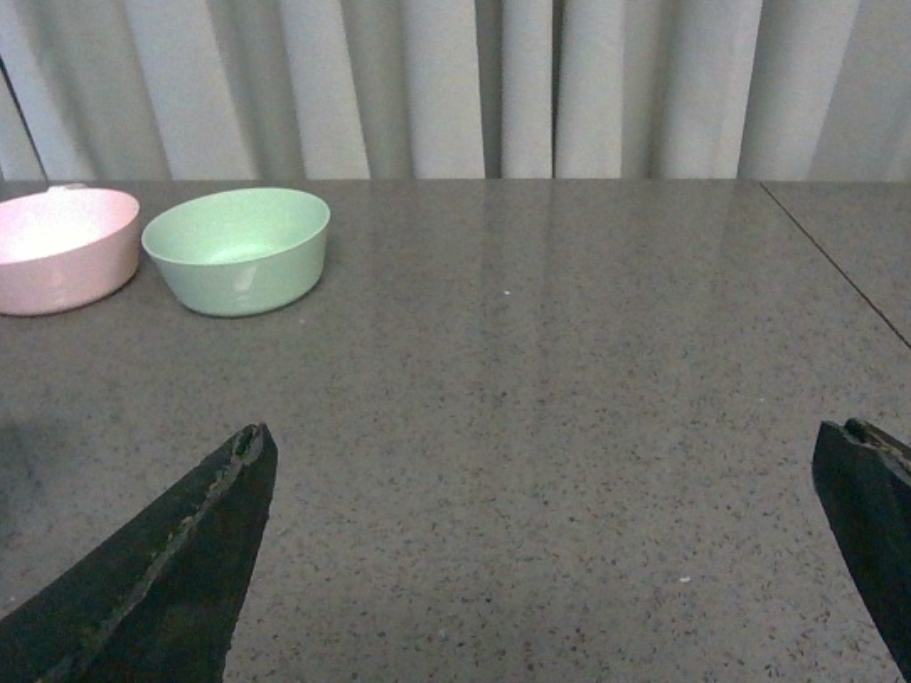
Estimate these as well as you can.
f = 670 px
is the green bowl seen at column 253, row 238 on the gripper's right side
no
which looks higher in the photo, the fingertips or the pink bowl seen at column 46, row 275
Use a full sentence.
The pink bowl seen at column 46, row 275 is higher in the photo.
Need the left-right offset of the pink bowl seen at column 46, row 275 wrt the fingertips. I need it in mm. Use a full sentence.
To be in line with the pink bowl seen at column 46, row 275, the fingertips should slide 269 mm left.
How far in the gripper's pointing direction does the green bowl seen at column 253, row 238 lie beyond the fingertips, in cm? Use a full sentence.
Projected onto the approach axis, the distance from the fingertips to the green bowl seen at column 253, row 238 comes to 36.9 cm.
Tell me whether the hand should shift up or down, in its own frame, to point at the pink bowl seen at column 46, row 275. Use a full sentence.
To aim directly at the pink bowl seen at column 46, row 275, the end effector must shift, in its own frame, down.
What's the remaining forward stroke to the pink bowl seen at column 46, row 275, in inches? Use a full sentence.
The approach-axis offset between the TCP and the pink bowl seen at column 46, row 275 is 11.0 in.
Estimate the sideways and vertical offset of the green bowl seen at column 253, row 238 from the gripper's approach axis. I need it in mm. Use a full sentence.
To center the green bowl seen at column 253, row 238 on the tool axis, the gripper moves 170 mm left and 146 mm down.
